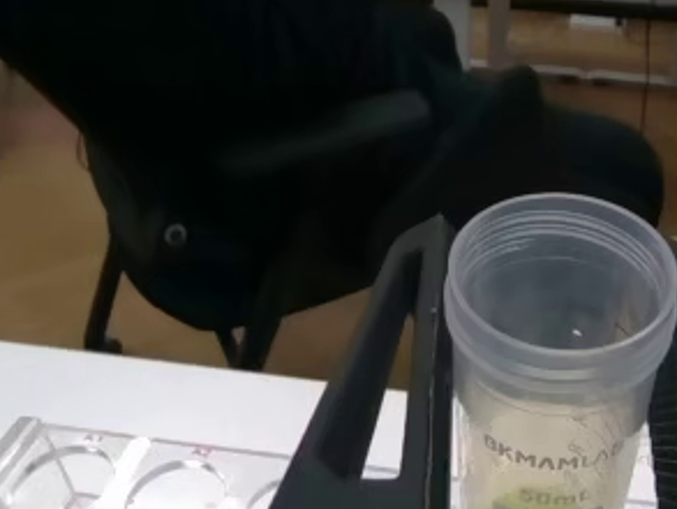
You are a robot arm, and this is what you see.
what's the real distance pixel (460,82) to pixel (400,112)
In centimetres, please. ~21 cm
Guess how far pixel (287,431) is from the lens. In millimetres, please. ~346 mm
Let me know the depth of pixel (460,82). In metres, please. ~0.91 m
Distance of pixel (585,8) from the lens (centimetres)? ~295 cm
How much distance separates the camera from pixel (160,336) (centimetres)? ~153 cm
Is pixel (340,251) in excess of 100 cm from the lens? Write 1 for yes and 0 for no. 0
